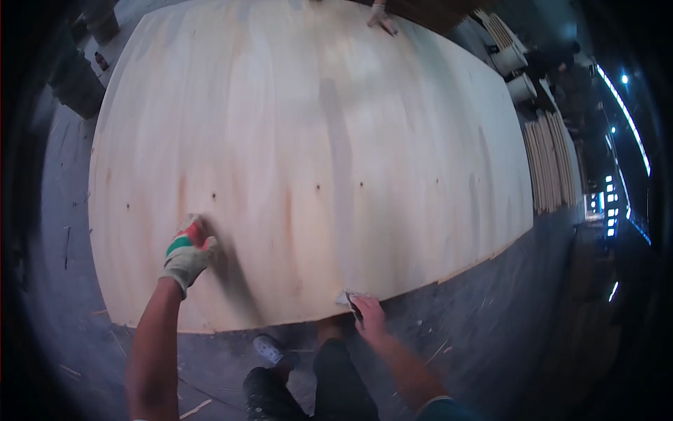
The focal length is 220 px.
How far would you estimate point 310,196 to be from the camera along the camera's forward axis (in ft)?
1.887

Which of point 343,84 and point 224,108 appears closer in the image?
point 224,108

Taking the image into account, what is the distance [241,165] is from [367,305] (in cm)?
49.4

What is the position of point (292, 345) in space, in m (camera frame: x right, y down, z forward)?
(-0.265, 0.826, 1.046)

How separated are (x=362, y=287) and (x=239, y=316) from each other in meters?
0.371

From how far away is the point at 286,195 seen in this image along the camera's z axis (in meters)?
0.553

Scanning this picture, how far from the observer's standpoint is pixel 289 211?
21.81 inches

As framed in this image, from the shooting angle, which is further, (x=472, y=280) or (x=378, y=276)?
(x=472, y=280)

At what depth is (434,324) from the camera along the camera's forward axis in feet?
4.771

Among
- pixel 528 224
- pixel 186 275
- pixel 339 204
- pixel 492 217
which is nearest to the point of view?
pixel 186 275

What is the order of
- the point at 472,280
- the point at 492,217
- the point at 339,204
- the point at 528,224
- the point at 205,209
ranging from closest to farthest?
1. the point at 205,209
2. the point at 339,204
3. the point at 492,217
4. the point at 528,224
5. the point at 472,280

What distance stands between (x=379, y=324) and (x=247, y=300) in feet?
1.179

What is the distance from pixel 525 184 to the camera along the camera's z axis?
1135 mm

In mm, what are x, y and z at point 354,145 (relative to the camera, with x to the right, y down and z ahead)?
(50, -175, 624)

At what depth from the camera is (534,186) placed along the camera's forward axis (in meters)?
2.443

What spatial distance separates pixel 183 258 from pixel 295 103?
49.5cm

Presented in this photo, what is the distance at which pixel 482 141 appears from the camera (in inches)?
35.54

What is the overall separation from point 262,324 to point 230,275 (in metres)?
0.170

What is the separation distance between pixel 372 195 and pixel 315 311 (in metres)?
0.381

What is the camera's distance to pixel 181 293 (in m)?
0.286

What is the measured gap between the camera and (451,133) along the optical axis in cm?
80.4

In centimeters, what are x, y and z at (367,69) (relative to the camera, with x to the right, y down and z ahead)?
(10.7, -49.0, 67.0)

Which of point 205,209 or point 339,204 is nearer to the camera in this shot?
point 205,209
